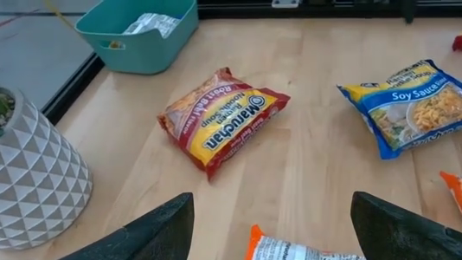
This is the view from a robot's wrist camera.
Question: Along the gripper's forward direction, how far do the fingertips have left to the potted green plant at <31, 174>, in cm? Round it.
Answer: 13 cm.

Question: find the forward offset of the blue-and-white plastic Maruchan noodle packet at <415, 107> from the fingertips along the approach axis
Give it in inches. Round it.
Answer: 8 in.

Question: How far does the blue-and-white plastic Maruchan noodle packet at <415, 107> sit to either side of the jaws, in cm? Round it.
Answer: 17 cm right.

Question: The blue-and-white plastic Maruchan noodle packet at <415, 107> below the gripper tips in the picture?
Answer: No.

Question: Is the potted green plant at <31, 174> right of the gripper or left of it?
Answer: Left.

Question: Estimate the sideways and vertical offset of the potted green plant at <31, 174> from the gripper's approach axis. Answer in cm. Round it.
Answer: 21 cm left and 4 cm down.

